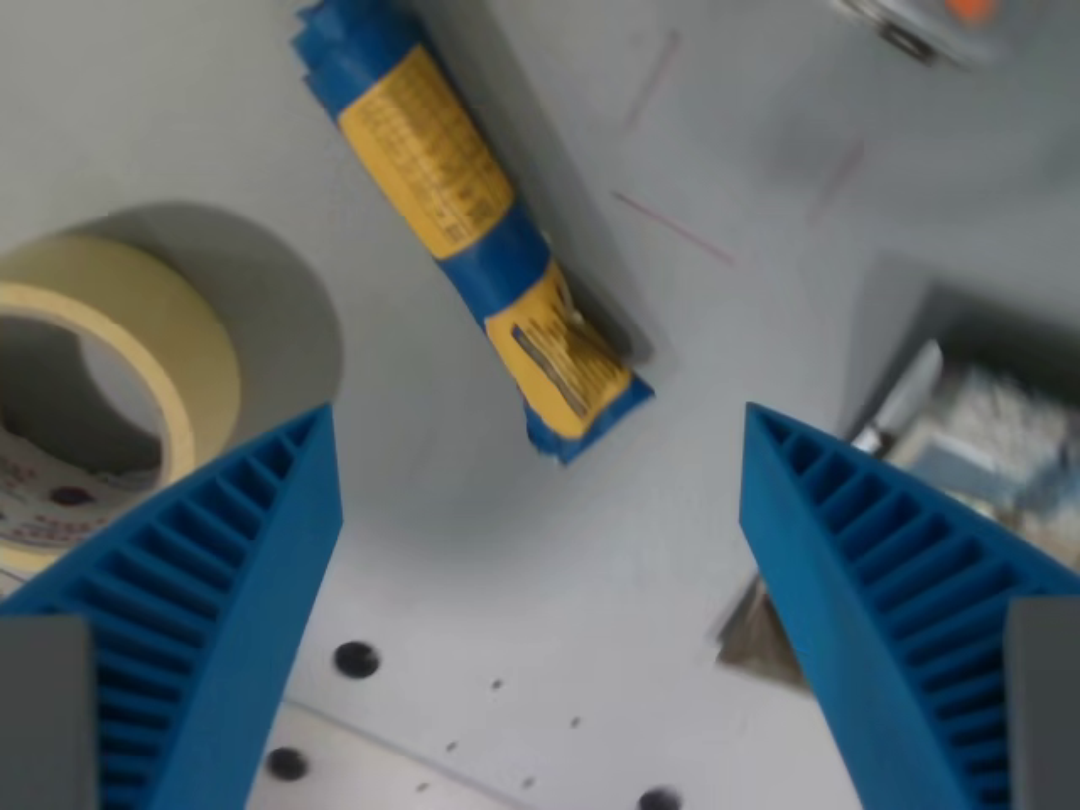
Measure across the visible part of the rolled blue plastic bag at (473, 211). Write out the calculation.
Real size ≈ 3.1 cm
Opposite edges: (424, 243), (513, 186)
Size in the image = √((513 - 424)² + (243 - 186)²) = 106 px
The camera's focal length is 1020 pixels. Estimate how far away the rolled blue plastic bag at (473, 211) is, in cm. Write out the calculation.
Depth = focal length × real size / size in the image = 1020 × 3.1 / 106 = 29.8 cm
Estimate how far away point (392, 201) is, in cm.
29.6
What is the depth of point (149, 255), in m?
0.329
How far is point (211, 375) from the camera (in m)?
0.319
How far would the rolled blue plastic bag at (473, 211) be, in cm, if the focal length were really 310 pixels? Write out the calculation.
Depth = focal length × real size / size in the image = 310 × 3.1 / 106 = 9.1 cm
